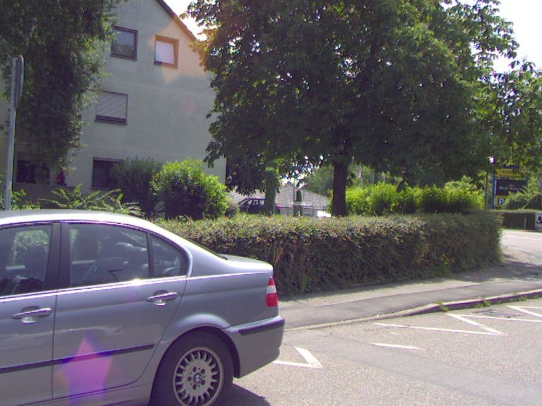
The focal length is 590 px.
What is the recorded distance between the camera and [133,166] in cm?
2344

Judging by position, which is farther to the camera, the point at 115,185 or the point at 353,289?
the point at 115,185

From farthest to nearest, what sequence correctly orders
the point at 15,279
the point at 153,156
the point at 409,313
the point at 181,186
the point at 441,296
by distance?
the point at 153,156, the point at 181,186, the point at 441,296, the point at 409,313, the point at 15,279

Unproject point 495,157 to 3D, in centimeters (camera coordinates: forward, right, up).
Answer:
(1721, 583, 117)

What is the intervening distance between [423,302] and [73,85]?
12375 millimetres

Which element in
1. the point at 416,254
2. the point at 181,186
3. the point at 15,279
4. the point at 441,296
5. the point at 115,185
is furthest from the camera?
the point at 115,185

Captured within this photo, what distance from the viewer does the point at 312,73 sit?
16.0 metres

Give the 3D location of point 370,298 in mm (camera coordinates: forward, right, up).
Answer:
(9310, 1420, -1359)

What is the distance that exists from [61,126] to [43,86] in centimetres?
124

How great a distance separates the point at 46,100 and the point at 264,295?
14.1 meters

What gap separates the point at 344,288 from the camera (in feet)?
32.6

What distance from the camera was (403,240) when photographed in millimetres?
11684

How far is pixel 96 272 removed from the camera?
4825 mm

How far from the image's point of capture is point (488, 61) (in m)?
20.2

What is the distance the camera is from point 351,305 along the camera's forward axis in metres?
8.80

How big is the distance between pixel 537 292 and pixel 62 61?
13.5 m

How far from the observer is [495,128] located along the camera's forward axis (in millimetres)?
15403

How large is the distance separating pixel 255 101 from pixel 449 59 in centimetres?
683

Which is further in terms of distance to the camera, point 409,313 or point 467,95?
point 467,95

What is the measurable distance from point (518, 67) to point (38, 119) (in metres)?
12.3

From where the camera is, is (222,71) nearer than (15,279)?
No

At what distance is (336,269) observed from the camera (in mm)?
10372

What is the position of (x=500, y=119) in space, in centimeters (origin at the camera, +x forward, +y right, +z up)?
(1552, 538, 195)
